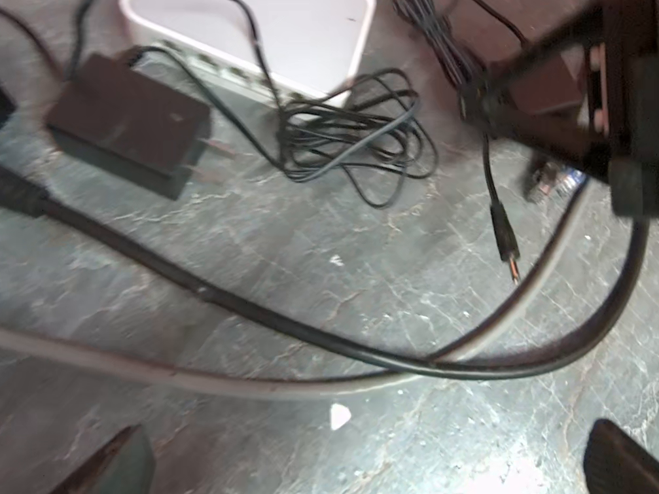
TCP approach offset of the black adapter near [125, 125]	10 cm.
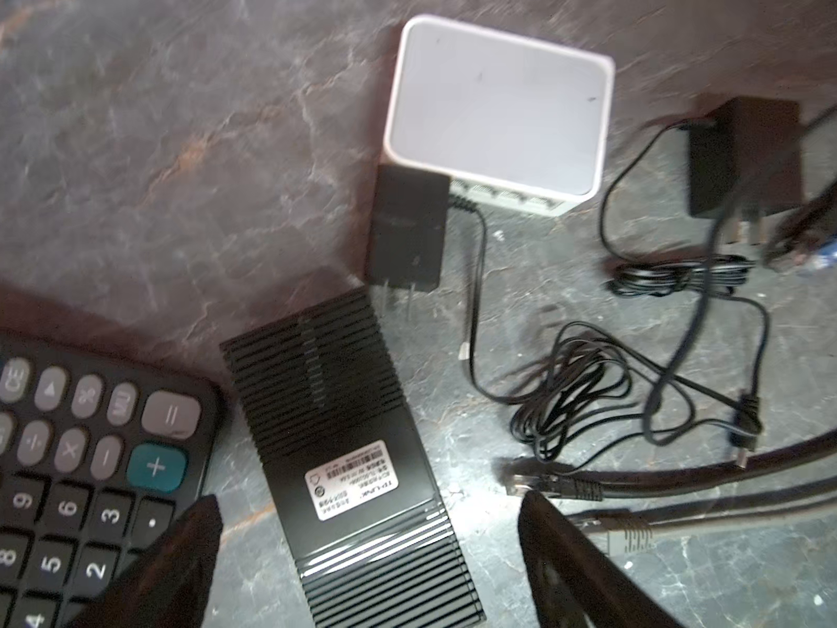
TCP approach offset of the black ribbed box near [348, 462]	5 cm.
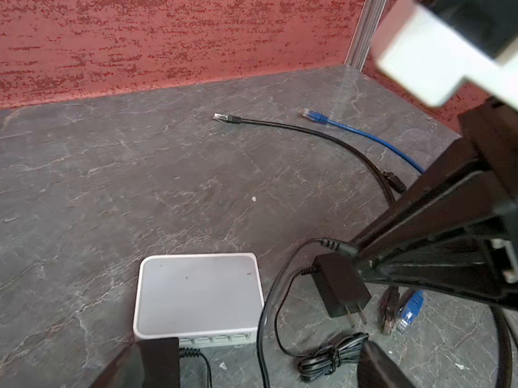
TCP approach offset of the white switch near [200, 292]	14 cm.
